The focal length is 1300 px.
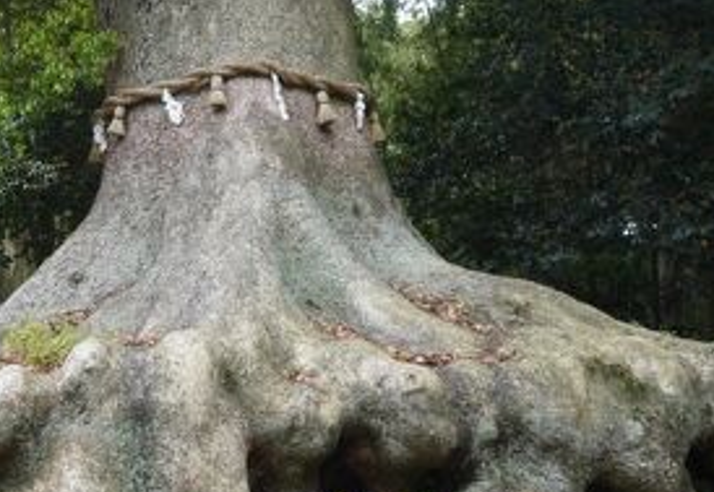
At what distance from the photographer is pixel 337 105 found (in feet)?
30.6

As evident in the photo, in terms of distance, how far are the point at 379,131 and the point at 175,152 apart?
166 cm

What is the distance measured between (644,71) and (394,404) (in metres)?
8.03

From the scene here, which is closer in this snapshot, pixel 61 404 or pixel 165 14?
pixel 61 404

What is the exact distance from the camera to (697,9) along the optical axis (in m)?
14.2

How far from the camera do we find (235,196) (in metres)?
8.31

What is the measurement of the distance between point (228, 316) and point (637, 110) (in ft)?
24.9

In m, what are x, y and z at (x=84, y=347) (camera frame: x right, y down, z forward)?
(-1.47, 0.55, 6.90)

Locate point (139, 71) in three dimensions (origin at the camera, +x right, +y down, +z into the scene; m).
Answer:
(-1.57, -1.26, 9.24)

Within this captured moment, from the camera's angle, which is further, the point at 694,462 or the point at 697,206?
the point at 697,206

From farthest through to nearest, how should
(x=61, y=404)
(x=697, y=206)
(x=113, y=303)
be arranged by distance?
(x=697, y=206), (x=113, y=303), (x=61, y=404)

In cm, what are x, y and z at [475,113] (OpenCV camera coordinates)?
(135, -155, 1534)

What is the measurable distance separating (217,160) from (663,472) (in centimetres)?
337

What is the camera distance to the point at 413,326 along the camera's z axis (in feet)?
26.1

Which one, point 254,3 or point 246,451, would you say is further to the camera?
point 254,3

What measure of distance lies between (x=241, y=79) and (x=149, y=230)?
124 cm

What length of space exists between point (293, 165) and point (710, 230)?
6339 mm

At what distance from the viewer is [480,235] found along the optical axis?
50.1 feet

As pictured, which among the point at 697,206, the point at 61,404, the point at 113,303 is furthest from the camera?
the point at 697,206

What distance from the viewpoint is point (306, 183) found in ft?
28.8

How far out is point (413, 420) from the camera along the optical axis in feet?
23.8

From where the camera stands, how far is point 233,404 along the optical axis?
6.93m

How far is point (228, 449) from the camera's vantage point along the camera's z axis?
674 cm
